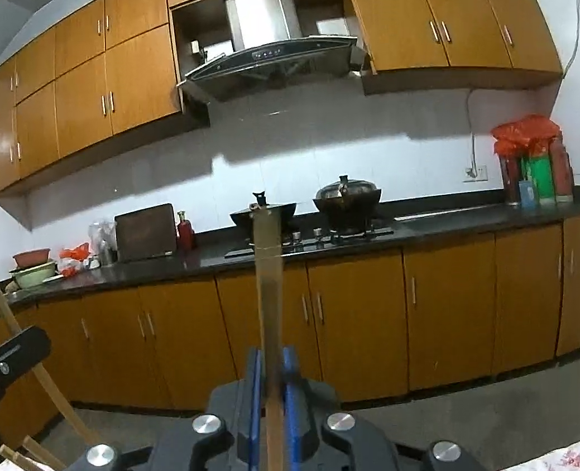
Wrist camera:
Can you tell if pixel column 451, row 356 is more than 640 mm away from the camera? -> Yes.
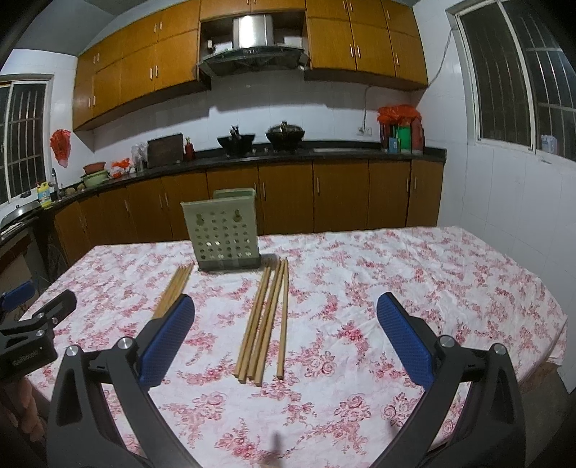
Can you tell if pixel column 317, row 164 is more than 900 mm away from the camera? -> Yes.
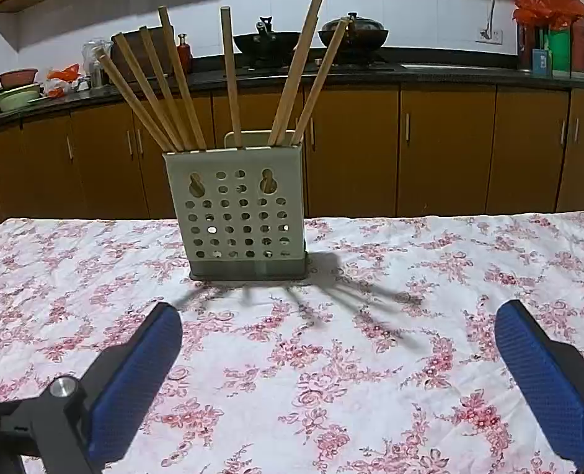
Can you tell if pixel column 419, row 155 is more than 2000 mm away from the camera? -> No.
